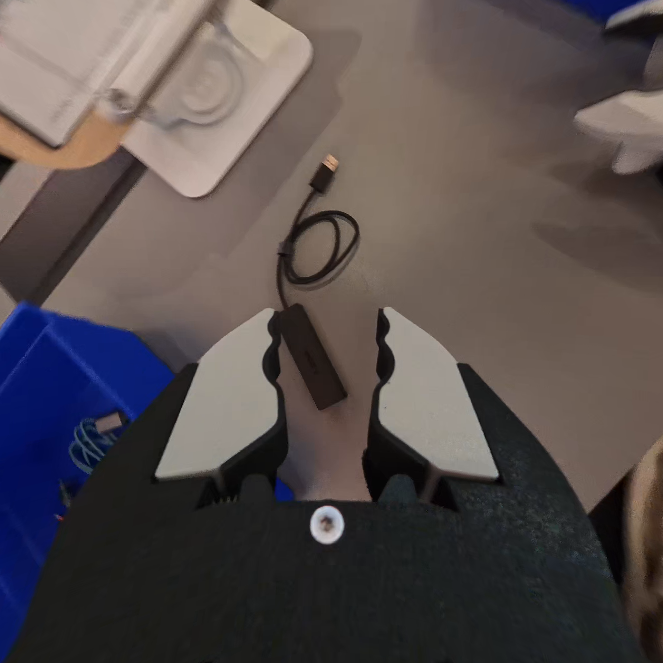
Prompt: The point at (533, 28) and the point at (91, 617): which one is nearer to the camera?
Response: point at (91, 617)

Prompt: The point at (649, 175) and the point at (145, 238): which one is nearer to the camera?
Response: point at (649, 175)

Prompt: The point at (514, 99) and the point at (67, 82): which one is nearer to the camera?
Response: point at (67, 82)

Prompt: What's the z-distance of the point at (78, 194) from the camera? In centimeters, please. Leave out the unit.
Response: 35.9

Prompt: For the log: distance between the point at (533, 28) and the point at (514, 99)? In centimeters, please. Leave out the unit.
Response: 7.3

